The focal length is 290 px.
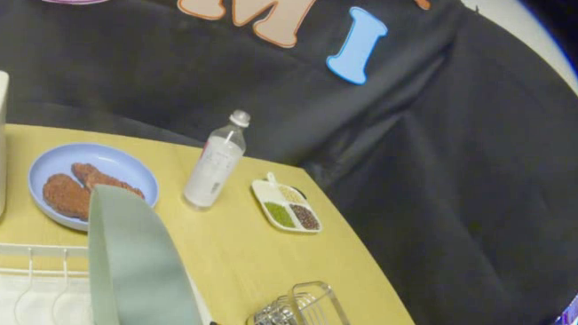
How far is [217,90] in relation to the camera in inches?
29.83

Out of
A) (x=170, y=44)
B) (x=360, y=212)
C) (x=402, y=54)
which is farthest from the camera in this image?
(x=360, y=212)

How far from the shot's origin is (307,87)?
2.924 ft

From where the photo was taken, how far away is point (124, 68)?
1.940 feet

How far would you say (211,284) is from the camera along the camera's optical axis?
349 millimetres

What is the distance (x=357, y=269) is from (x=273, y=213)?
0.251 metres

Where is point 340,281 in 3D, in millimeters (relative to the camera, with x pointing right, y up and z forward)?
(119, -261, 541)

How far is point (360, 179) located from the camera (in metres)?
1.210

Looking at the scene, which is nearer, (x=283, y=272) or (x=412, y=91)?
(x=283, y=272)

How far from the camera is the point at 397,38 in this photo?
0.935m

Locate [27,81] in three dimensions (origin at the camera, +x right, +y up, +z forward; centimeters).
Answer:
(-56.6, 26.8, 45.7)

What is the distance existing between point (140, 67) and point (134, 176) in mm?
359

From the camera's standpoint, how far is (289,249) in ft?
1.751

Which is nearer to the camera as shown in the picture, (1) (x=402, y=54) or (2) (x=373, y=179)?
(1) (x=402, y=54)

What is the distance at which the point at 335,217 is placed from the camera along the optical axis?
2.602 ft

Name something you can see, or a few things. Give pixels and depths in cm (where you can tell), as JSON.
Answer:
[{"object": "small divided dish", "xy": [286, 208], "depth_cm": 63.4}, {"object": "clear bottle", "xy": [215, 162]}, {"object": "wooden table", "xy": [237, 241], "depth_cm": 46.3}, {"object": "small wire basket", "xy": [299, 321]}, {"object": "pale grey-green plate", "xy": [146, 303]}]

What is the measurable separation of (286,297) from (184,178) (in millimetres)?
356

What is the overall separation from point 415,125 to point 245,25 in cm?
78.0
